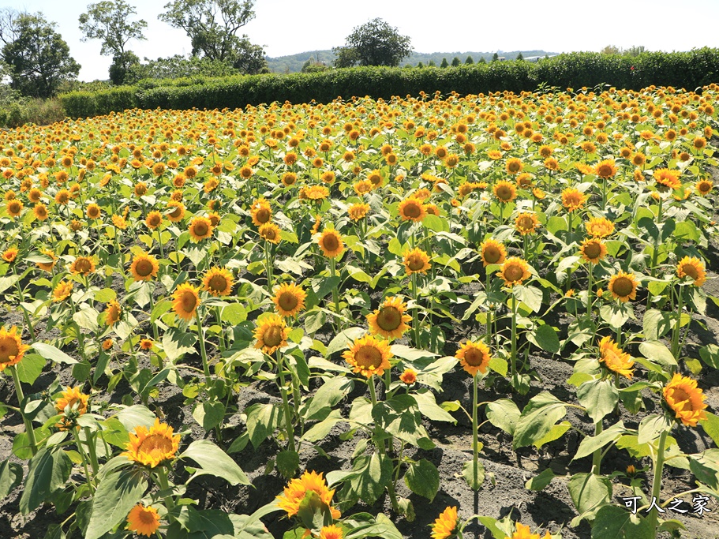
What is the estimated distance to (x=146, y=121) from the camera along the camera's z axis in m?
13.7

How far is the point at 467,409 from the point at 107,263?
2876mm

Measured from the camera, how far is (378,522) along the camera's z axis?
1.87 m

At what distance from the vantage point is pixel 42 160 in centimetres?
800

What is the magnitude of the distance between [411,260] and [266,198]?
9.84 feet

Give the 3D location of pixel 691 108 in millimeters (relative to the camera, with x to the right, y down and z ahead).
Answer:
(5083, -2466, 8799)

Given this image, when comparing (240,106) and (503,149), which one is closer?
(503,149)

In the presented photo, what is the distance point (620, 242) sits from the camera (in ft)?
11.2

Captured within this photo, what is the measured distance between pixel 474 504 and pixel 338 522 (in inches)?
38.0

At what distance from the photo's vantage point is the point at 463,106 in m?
11.7

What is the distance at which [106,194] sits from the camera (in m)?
6.18

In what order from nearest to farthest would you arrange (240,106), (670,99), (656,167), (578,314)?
1. (578,314)
2. (656,167)
3. (670,99)
4. (240,106)

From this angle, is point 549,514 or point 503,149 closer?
point 549,514

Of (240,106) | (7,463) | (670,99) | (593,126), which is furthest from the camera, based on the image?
(240,106)

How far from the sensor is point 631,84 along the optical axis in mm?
19555

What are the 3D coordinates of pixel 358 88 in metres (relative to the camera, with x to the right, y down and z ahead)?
(-0.04, -7.50, 23.38)

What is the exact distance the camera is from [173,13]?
70.8 meters

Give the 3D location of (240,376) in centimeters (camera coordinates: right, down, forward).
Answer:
(-72, 65, 340)

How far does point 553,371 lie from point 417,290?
97cm

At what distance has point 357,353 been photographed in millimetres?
2145

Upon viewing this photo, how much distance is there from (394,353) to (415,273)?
0.92 metres

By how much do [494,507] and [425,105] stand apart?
10.1 metres

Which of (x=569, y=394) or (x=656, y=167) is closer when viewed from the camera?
(x=569, y=394)
